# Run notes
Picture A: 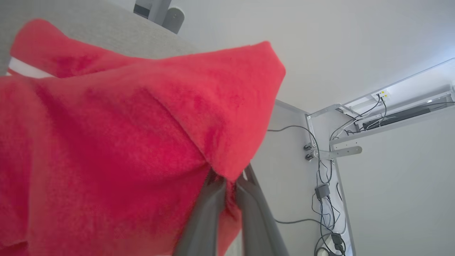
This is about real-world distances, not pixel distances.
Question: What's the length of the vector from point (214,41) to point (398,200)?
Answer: 103.8 cm

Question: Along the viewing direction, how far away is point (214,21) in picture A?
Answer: 49.6 cm

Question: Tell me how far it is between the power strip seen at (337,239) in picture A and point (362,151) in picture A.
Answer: 47.7 cm

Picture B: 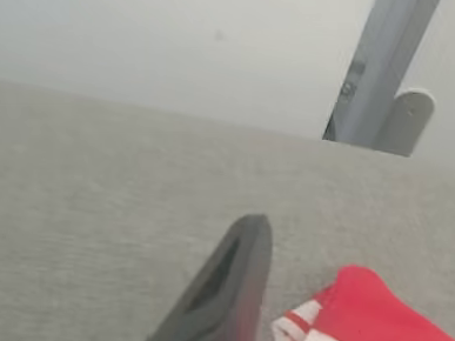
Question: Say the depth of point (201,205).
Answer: 29.8 cm

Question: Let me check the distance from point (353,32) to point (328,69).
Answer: 4.1 cm

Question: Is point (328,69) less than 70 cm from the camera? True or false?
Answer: True

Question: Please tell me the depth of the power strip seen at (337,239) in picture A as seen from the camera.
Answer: 86.7 cm

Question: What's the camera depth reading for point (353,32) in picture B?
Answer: 46.5 cm

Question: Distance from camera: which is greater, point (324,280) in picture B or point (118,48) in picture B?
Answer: Point (118,48) in picture B

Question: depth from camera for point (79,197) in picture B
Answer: 28.7 cm

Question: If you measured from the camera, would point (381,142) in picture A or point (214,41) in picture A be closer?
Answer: Point (214,41) in picture A

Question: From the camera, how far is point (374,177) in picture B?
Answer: 33.9 cm

